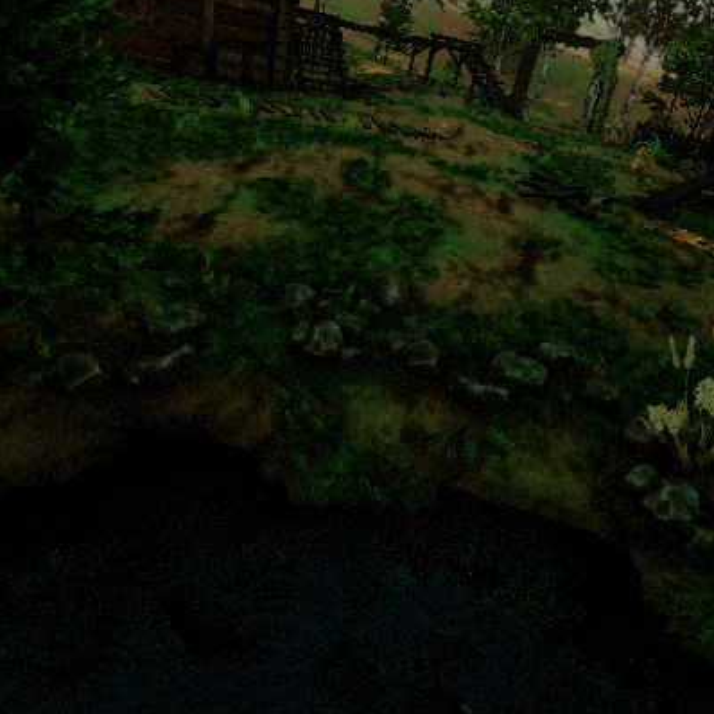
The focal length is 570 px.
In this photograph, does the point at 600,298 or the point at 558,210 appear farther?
the point at 558,210

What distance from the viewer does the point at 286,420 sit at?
4831 mm

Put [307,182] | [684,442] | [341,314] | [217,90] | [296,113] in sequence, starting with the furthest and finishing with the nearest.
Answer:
[217,90] → [296,113] → [307,182] → [341,314] → [684,442]

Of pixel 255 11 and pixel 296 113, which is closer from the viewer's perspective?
pixel 296 113

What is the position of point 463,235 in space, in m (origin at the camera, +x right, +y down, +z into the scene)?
(1.58, -1.79, 8.22)

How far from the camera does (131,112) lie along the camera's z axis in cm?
515

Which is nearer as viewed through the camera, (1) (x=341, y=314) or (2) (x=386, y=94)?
(1) (x=341, y=314)

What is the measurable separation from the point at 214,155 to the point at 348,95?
9908 millimetres

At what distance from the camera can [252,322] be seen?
583 cm

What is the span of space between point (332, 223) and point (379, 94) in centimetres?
1321

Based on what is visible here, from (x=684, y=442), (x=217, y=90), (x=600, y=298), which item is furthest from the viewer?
(x=217, y=90)

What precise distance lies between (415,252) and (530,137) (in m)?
11.4

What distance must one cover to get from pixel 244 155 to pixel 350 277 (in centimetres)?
411

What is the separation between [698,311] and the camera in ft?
22.7

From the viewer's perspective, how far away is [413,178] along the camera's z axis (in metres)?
9.78

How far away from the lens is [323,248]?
7.03 meters

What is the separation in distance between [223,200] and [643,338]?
18.7ft

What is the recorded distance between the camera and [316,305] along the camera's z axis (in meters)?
5.81

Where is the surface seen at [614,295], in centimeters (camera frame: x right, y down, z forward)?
(336, -82, 719)

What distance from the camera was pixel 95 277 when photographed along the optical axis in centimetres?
561

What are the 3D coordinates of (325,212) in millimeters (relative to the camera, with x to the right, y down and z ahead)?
(-416, -2036, 7960)

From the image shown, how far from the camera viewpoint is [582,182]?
1192cm

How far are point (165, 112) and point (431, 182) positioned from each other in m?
5.00
